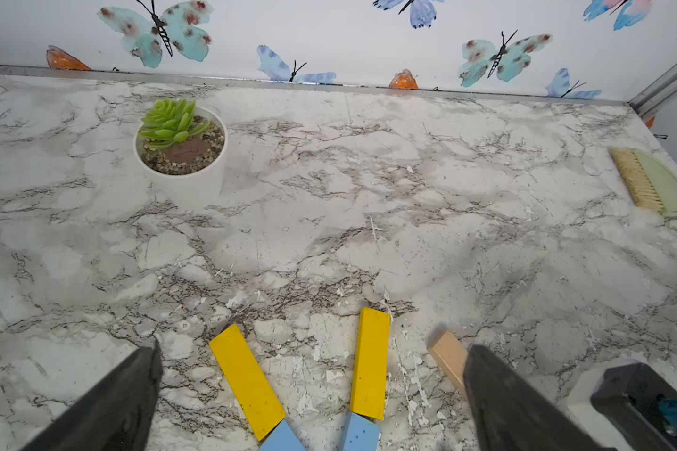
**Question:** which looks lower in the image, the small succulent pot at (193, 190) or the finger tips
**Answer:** the finger tips

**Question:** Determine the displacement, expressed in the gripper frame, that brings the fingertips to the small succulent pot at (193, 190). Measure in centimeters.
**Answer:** left 11.7 cm, down 7.1 cm and forward 22.8 cm

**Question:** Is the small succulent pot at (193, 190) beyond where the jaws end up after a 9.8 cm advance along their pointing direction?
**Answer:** yes

